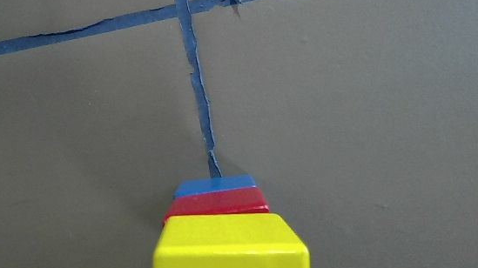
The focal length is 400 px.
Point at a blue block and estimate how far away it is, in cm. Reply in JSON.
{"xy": [229, 184], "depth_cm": 25.6}
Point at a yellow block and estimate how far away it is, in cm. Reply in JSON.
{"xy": [237, 253], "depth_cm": 13.6}
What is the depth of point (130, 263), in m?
0.285
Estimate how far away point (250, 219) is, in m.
0.167
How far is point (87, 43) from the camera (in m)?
0.297
